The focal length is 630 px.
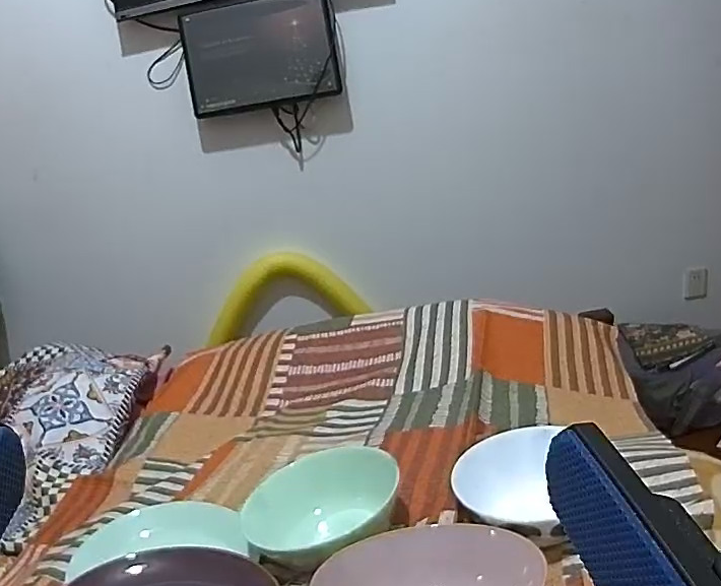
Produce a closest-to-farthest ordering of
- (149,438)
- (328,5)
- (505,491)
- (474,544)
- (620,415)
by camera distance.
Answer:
(474,544) < (505,491) < (620,415) < (149,438) < (328,5)

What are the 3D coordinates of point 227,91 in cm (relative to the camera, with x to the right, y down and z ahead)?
(-33.5, -51.7, 153.3)

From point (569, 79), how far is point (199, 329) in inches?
50.41

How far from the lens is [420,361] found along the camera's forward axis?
88.1 centimetres

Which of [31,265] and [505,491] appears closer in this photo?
[505,491]

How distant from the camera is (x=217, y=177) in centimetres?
167.3

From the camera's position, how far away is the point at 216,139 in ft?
5.393

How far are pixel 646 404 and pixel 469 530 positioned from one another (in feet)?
4.094

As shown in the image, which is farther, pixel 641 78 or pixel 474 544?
pixel 641 78

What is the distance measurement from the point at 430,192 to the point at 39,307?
1229mm

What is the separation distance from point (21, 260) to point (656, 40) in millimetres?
2018

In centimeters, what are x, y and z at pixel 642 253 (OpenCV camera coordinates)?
(85.7, -10.9, 176.7)

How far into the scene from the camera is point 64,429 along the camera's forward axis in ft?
2.877

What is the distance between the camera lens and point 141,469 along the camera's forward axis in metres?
0.770

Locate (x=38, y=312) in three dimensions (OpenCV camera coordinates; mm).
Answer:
(-997, 70, 1772)

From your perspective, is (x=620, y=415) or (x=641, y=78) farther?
(x=641, y=78)

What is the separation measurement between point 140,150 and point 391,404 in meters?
1.192

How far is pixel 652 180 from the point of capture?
1701 millimetres

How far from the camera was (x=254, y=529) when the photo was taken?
20.19 inches

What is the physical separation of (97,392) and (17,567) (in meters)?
0.375

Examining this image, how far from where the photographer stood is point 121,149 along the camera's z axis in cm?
164.3

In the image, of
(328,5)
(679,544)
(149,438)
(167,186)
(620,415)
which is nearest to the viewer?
(679,544)

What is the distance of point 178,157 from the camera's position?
165.4 cm
